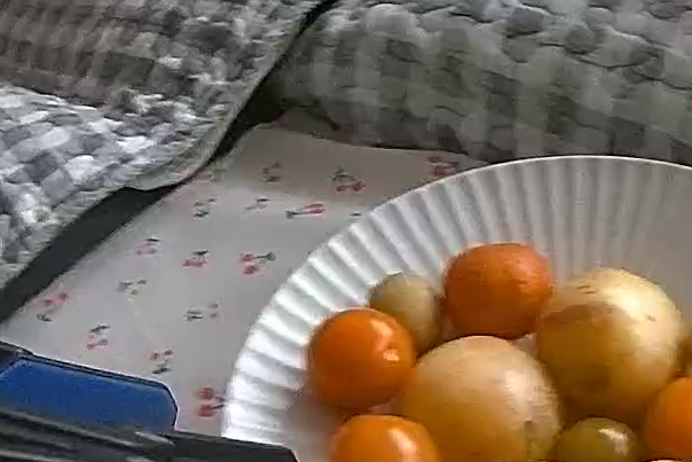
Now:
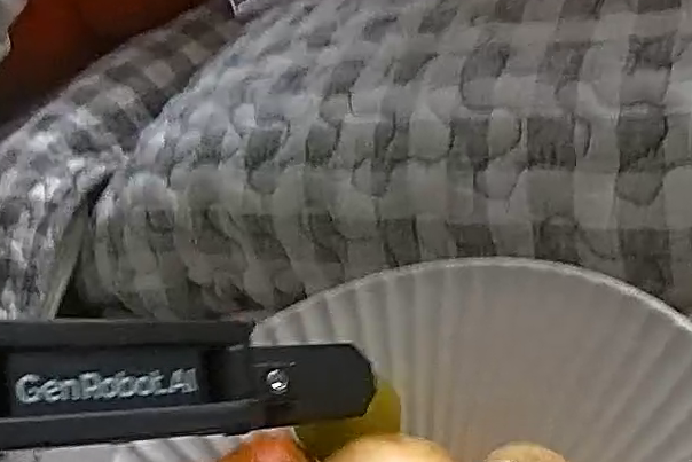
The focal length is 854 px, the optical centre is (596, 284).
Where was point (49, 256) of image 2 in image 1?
[273, 42]
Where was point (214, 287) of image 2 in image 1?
[427, 121]
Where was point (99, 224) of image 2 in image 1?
[327, 33]
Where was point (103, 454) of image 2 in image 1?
[282, 226]
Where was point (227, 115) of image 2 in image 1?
out of view
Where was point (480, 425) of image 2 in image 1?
[681, 293]
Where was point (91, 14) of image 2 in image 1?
out of view
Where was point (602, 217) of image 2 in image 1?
out of view
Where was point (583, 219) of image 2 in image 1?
out of view
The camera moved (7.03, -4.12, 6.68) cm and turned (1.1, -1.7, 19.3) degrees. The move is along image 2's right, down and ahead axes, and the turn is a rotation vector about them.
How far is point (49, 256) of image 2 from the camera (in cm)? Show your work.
Match in image 1: (273, 42)
Lens distortion: too large to triangulate
Depth by eye ≈ 32.9 cm
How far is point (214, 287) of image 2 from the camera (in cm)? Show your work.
Match in image 1: (427, 121)
Lens distortion: too large to triangulate
Depth by eye ≈ 32.7 cm
